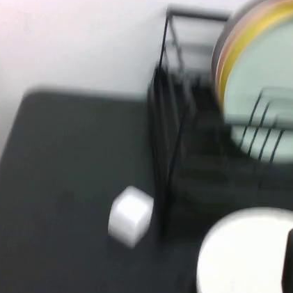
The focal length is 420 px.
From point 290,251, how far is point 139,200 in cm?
36.2

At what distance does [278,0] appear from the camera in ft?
1.724

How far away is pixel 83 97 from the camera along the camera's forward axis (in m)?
0.690

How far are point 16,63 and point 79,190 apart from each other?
0.972 ft

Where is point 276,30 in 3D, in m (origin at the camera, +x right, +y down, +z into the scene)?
(0.158, -0.142, 0.514)

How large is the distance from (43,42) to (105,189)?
0.293 metres

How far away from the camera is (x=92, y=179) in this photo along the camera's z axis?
52.8 cm

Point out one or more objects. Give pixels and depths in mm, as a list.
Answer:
- rack (168, 119): 622 mm
- plate (248, 259): 447 mm

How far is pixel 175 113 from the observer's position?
22.56 inches

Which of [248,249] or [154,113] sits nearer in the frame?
[248,249]

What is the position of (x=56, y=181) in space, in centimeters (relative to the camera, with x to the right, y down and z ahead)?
(-11.0, 4.3, 51.8)

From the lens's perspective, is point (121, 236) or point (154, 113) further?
point (154, 113)

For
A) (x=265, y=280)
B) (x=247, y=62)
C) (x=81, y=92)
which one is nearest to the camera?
(x=265, y=280)

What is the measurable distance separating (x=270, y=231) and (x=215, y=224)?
6.3cm

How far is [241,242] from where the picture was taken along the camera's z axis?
462mm

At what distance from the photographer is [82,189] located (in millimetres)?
512

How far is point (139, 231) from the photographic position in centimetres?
45.8

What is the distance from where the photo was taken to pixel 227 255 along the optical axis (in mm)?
444
